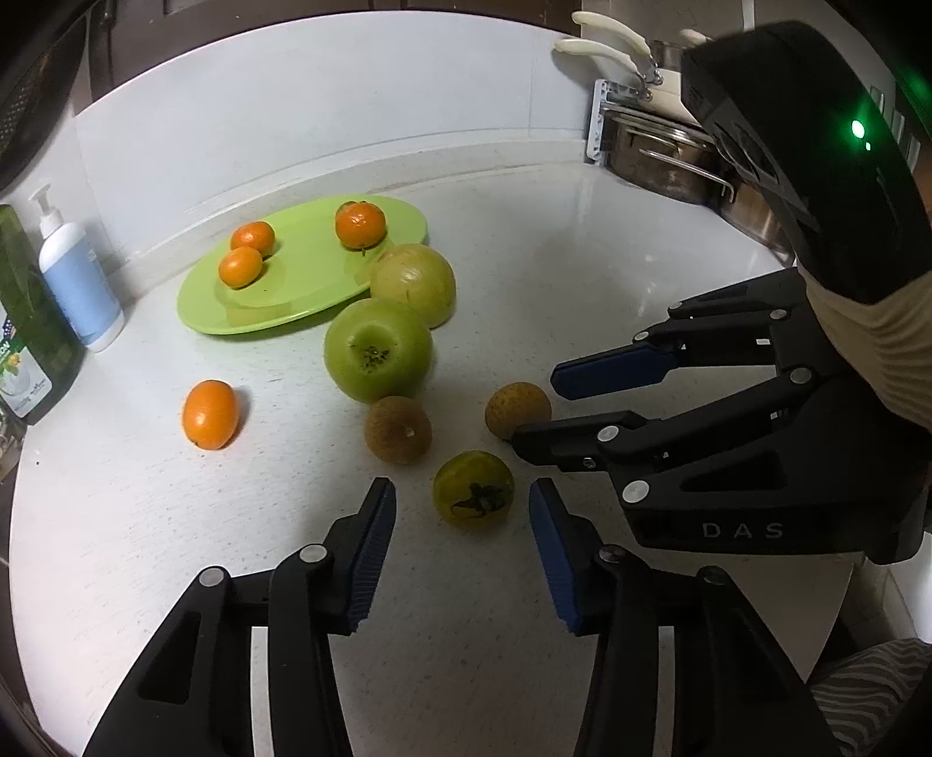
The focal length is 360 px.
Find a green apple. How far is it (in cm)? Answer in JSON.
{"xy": [377, 345], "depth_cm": 14.7}
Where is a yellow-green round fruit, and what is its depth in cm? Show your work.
Position in the image: (473, 487)
Edge pixels: (433, 489), (514, 489)
Apparent size = 514 − 433 = 81 px
Real size ≈ 2.9 cm
Distance from the camera = focal length × real size ÷ apparent size = 360 × 2.9 ÷ 81 = 12.9 cm
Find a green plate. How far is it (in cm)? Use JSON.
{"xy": [309, 274], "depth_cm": 25.1}
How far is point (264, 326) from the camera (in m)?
0.189
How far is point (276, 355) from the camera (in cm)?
20.0
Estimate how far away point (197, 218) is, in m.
0.281
